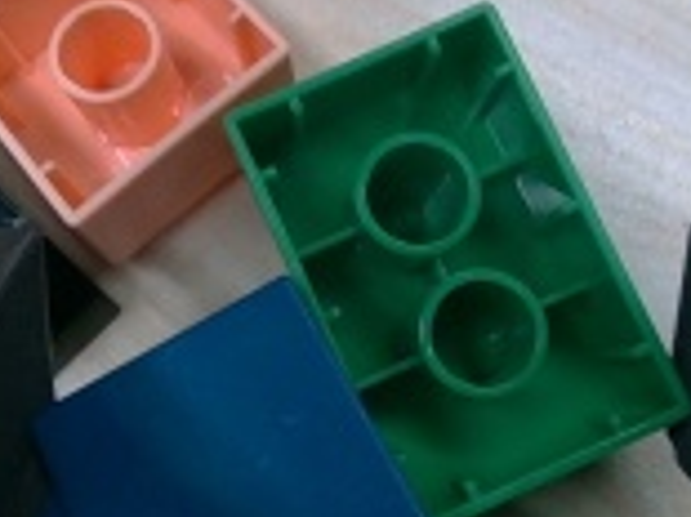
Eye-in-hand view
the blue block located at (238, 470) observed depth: 93 millimetres.
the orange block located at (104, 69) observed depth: 119 millimetres.
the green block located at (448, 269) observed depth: 112 millimetres.
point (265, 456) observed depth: 93 millimetres.
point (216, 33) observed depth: 122 millimetres.
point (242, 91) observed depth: 113 millimetres.
